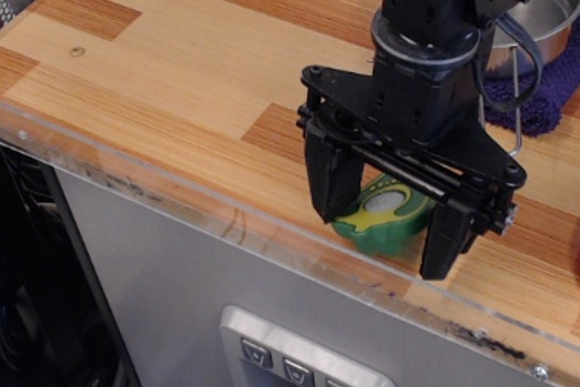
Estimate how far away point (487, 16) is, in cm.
32.5
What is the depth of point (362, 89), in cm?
38.2
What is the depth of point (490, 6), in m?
0.324
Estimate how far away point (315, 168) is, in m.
0.395
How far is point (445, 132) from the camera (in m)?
0.367
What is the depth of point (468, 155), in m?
0.358
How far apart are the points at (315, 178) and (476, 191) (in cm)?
7.6
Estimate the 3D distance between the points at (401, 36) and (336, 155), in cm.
7.7
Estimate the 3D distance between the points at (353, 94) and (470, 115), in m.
0.048
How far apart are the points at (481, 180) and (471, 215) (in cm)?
1.5
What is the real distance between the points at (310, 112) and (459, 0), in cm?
10.2
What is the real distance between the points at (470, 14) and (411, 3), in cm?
2.1
